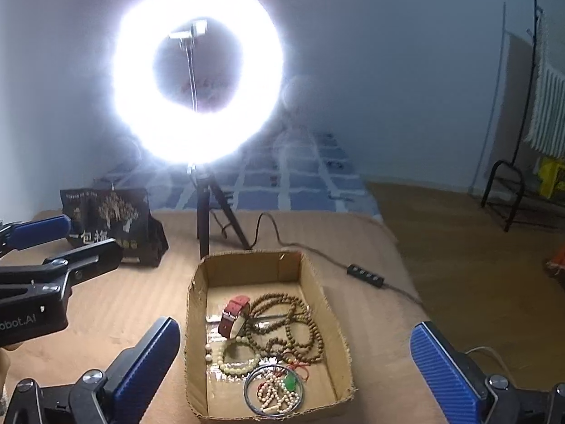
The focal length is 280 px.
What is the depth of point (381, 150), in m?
1.70
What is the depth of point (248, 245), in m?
0.55
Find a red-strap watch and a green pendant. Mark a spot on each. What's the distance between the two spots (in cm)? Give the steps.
Red-strap watch: at (237, 315), depth ≈ 33.7 cm
Green pendant: at (289, 382), depth ≈ 30.9 cm
Gap in the image plane ≈ 10.2 cm
Depth gap = 33.7 − 30.9 = 2.8 cm
Total distance = √(gap in the image plane² + depth gap²) = √(10.2² + 2.8²) = 10.6 cm
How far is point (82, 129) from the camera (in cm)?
74.3
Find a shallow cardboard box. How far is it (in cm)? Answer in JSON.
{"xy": [194, 331], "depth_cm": 32.7}
